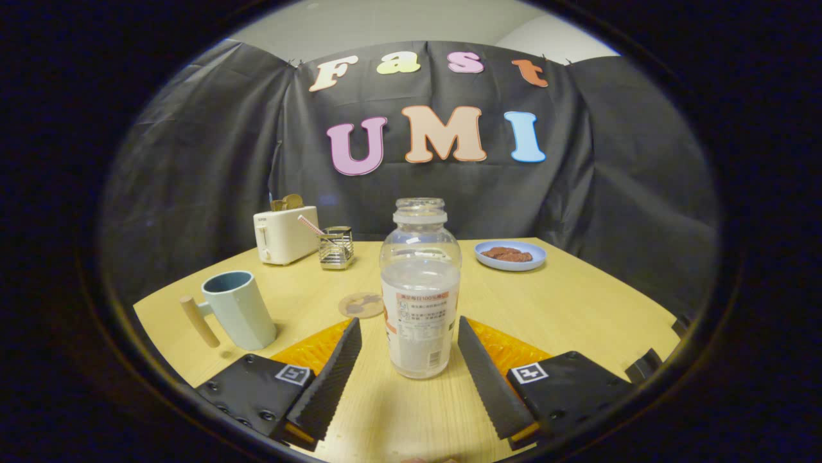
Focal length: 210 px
The bottle width in cm?
=> 5.0 cm
Can you tell me which is farther away, the white toaster or the bottle?
=> The white toaster
Not the pixel distance, the real one: how far is the blue plate at [526, 248] from the white toaster at [286, 238] in cm?
=> 66.5 cm
